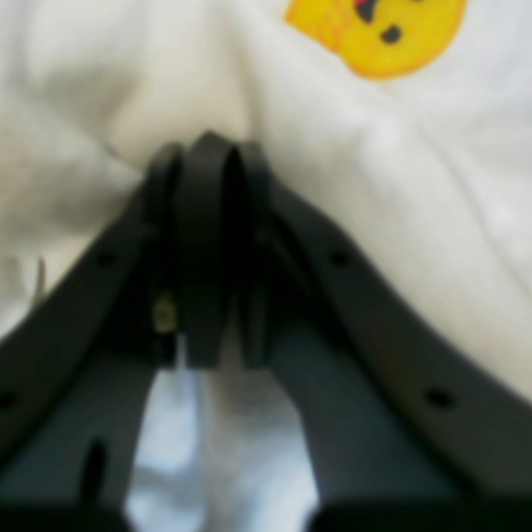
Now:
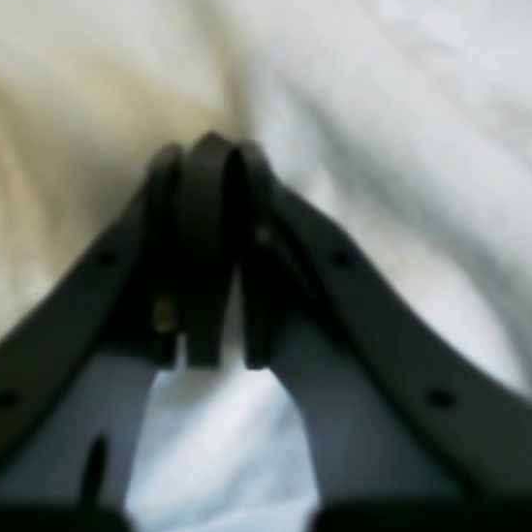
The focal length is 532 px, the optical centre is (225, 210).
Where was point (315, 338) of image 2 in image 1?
on the gripper
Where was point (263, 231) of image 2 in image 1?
on the gripper
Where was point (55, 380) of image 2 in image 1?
on the gripper
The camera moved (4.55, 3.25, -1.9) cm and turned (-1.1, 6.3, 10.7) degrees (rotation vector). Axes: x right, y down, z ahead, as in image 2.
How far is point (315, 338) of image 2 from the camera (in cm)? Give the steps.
Same point in image 1: it moves with the camera, so can't triangulate
Depth by eye: about 8.1 cm
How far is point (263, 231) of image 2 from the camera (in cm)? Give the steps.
Same point in image 1: it moves with the camera, so can't triangulate
Depth by eye: about 9.3 cm
